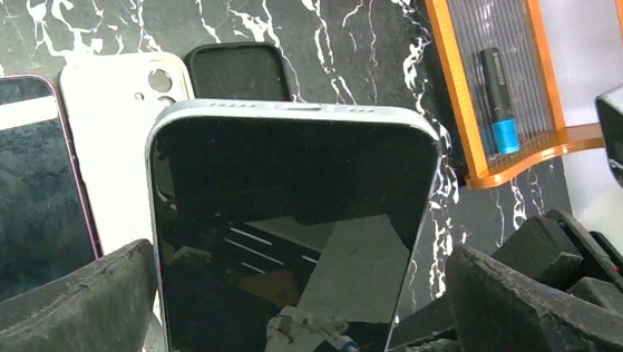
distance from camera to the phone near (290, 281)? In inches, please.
5.2 in or so.
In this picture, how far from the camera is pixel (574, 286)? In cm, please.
Maybe 14.5 cm.
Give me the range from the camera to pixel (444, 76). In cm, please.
Its depth is about 48.2 cm.
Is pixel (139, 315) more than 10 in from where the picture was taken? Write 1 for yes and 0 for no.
0
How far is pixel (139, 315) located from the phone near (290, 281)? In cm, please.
About 4.5 cm, straight-line.
